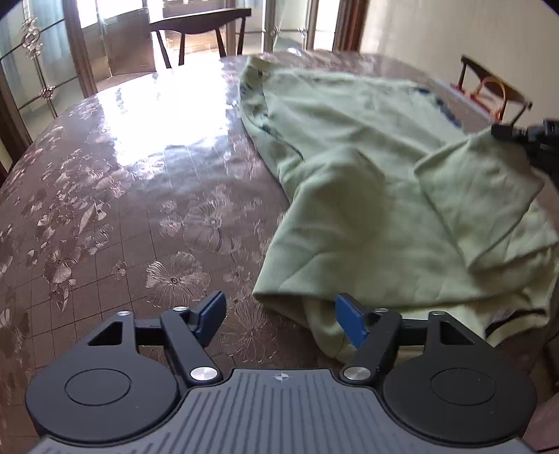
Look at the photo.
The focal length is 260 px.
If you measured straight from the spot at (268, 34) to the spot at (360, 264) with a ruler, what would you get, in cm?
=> Somewhere around 252.9 centimetres.
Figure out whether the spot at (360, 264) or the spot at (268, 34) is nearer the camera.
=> Going with the spot at (360, 264).
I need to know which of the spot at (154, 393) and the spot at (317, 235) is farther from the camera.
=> The more distant is the spot at (317, 235).
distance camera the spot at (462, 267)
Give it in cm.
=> Maybe 22.7 centimetres.
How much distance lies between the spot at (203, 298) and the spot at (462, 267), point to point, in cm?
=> Somewhere around 25.8 centimetres.
